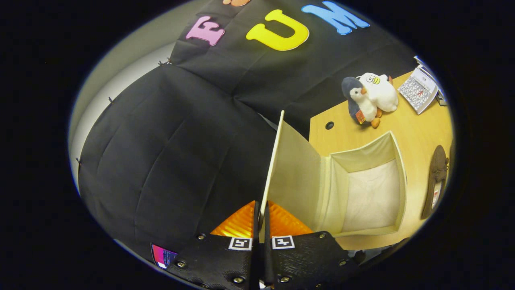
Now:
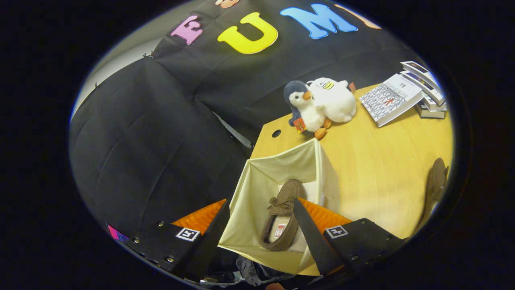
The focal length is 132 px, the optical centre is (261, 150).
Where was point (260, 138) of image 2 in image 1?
[312, 131]
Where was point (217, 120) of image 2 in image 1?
[261, 119]
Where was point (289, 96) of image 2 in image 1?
[350, 91]
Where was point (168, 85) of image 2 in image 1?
[201, 89]
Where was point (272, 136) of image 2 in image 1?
[326, 128]
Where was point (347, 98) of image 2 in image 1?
[392, 91]
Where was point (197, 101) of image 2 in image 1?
[237, 102]
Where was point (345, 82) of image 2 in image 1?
[385, 76]
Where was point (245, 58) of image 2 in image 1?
[282, 55]
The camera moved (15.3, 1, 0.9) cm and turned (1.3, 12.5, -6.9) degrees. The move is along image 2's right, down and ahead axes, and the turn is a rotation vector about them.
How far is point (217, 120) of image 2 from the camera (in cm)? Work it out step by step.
In image 1: (261, 119)
Lens distortion: too large to triangulate
Depth ≈ 91.6 cm
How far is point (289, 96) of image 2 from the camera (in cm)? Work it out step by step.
In image 1: (350, 91)
Lens distortion: too large to triangulate
Depth ≈ 38.1 cm
